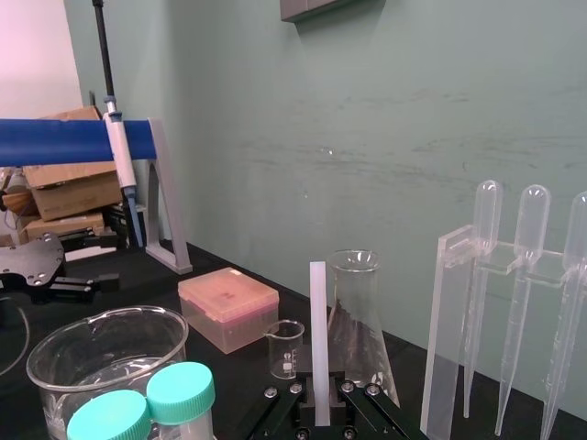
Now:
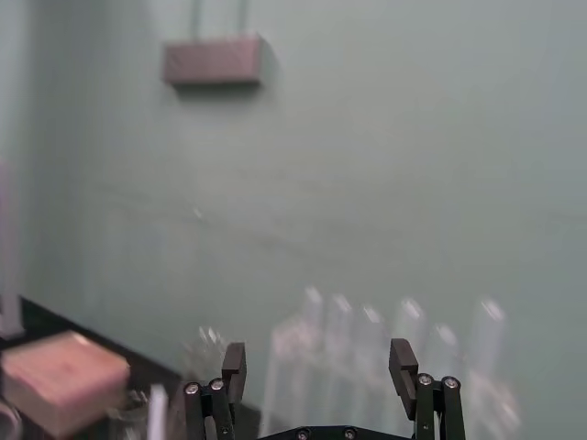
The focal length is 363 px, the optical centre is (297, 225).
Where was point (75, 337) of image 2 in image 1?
[232, 271]
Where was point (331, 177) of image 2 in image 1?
[484, 84]
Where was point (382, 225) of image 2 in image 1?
[561, 131]
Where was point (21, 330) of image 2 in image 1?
[189, 266]
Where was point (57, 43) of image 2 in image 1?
[189, 14]
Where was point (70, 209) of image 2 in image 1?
[217, 168]
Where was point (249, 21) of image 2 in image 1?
out of view
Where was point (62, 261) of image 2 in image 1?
[216, 216]
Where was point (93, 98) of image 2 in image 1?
[223, 58]
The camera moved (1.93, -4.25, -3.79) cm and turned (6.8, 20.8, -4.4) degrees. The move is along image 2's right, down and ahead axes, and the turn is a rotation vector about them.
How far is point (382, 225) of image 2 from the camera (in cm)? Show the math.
Same point in image 1: (561, 131)
Lens distortion: small
Without the rotation = (561, 131) rotated by (-6.8, -20.8, 4.4) degrees = (397, 200)
Parallax in y = 200 − 225 = -25 px
Pixels from centre = 200 − 225 = -25 px
Depth = (focal length × move down − pixels from centre × move ahead) / parallax = (363 × (-4.25) − (-25) × (-3.79)) / (-25) = (-1542.75 − 94.75) / (-25) = -1637.5 / (-25) = 65.5 cm
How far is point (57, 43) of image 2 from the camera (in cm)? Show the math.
Same point in image 1: (189, 14)
Lens distortion: small
Without the rotation = (189, 14) rotated by (-6.8, -20.8, 4.4) degrees = (53, 22)
Parallax in y = 22 − 43 = -21 px
Pixels from centre = 22 − 225 = -203 px
Depth = (focal length × move down − pixels from centre × move ahead) / parallax = (363 × (-4.25) − (-203) × (-3.79)) / (-21) = (-1542.75 − 769.37) / (-21) = -2312.12 / (-21) = 110.1 cm
